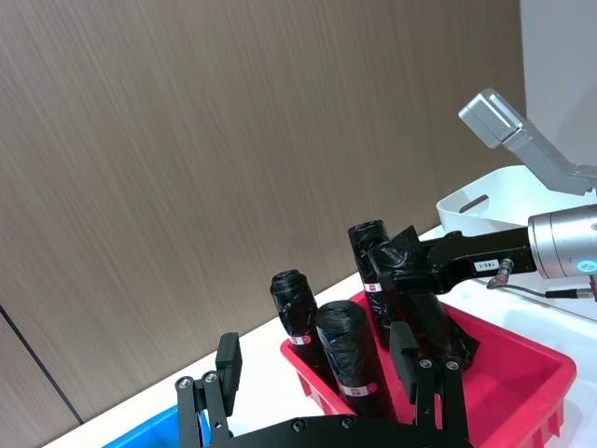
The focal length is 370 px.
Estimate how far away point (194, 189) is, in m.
0.522
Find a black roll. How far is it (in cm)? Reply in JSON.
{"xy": [293, 298], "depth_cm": 37.8}
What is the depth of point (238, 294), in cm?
58.2
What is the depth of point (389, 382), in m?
0.423
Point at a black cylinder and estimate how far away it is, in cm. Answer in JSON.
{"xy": [342, 326], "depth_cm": 28.8}
